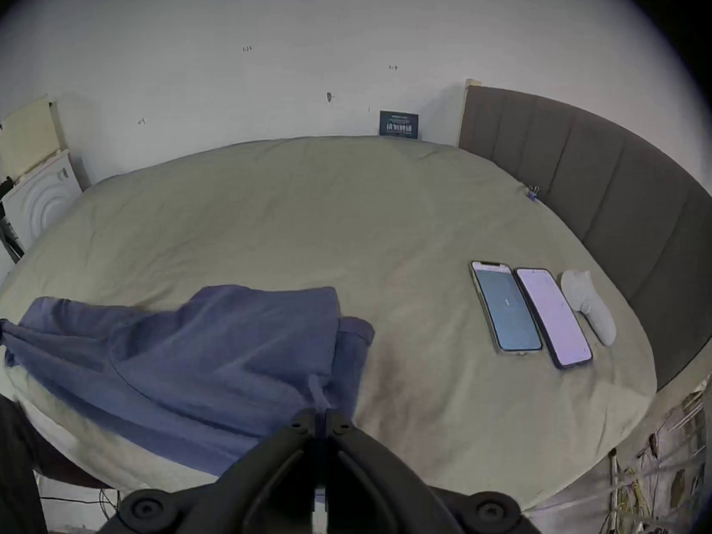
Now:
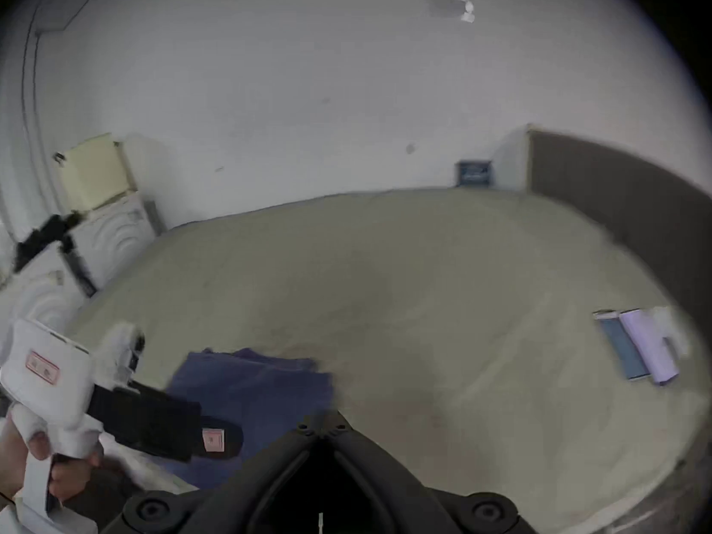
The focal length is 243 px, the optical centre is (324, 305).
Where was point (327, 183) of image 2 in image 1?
[241, 131]
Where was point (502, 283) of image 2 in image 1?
[350, 220]
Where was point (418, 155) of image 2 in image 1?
[337, 103]
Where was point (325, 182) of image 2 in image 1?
[239, 130]
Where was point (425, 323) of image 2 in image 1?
[237, 258]
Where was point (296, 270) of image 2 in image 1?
[163, 215]
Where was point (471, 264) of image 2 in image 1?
[326, 201]
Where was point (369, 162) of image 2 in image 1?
[285, 110]
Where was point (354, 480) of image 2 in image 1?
on the gripper
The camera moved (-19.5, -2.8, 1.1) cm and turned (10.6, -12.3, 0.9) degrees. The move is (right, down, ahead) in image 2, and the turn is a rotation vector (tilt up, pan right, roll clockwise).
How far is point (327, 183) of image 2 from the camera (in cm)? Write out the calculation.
Match in image 1: (241, 131)
Lens distortion: too large to triangulate
Depth by eye ~ 109.3 cm
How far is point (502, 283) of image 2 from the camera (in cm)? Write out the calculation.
Match in image 1: (350, 220)
Lens distortion: too large to triangulate
Depth by eye ~ 35.5 cm
